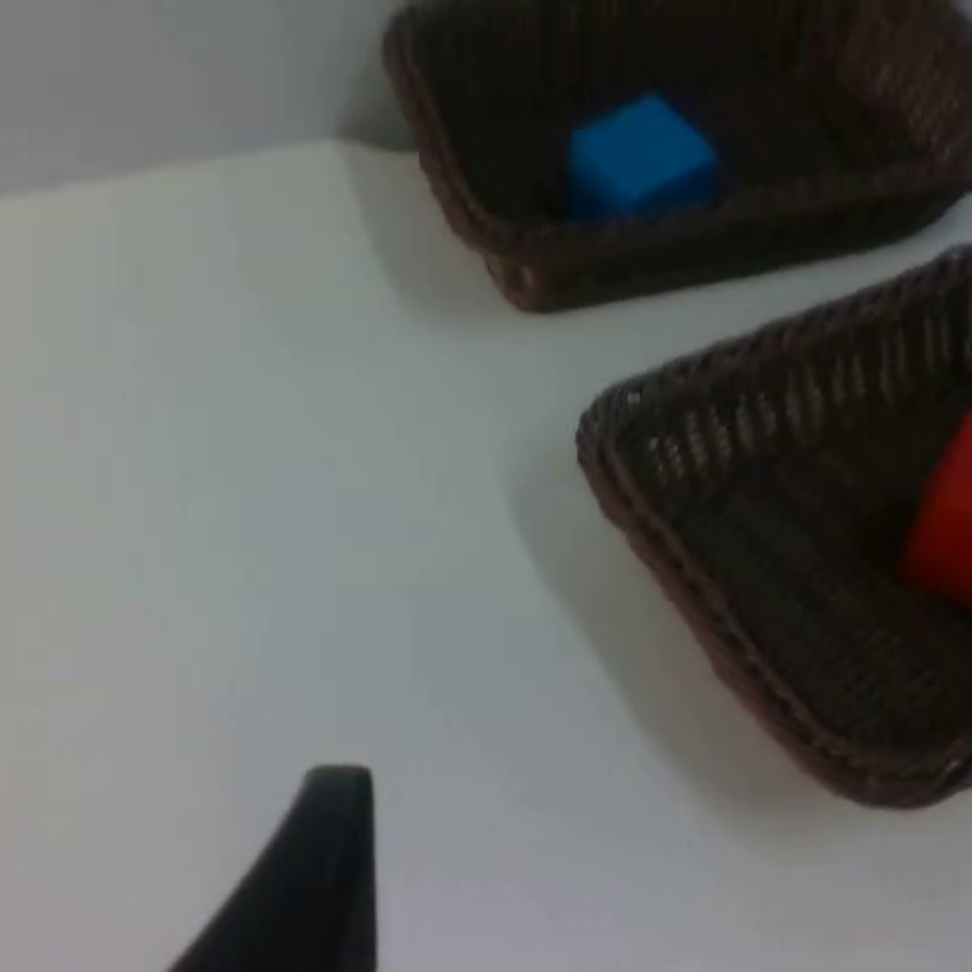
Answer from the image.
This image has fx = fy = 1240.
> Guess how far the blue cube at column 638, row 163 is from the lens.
approximately 575 millimeters
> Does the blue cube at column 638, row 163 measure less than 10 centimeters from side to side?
yes
